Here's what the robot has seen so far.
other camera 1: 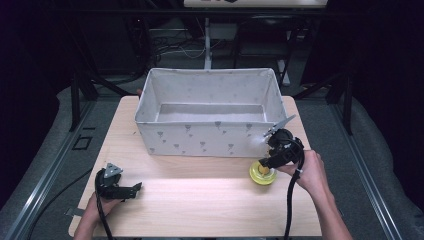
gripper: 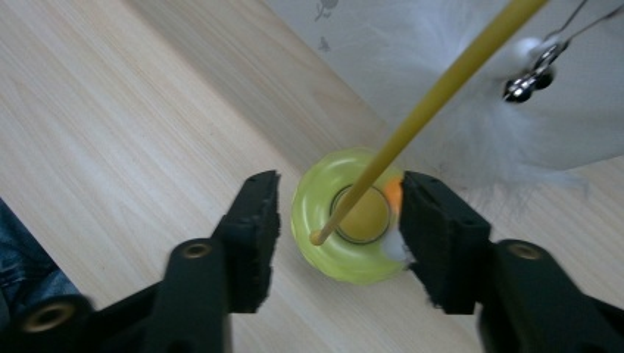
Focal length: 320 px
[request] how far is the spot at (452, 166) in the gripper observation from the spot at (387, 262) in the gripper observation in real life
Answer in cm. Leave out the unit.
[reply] 8.6
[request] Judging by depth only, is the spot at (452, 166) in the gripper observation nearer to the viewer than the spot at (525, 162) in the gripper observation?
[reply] No.
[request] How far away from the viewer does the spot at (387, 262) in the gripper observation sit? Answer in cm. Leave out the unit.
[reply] 18.7
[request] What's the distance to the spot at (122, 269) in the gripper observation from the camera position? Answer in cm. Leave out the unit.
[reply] 24.3
